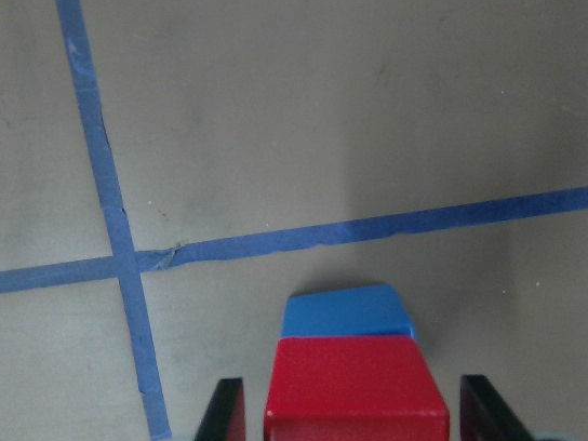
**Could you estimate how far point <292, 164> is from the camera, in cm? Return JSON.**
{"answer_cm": 21.7}

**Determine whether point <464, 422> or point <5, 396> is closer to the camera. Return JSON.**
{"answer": "point <464, 422>"}

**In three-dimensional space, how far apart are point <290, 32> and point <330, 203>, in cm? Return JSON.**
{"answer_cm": 7.3}

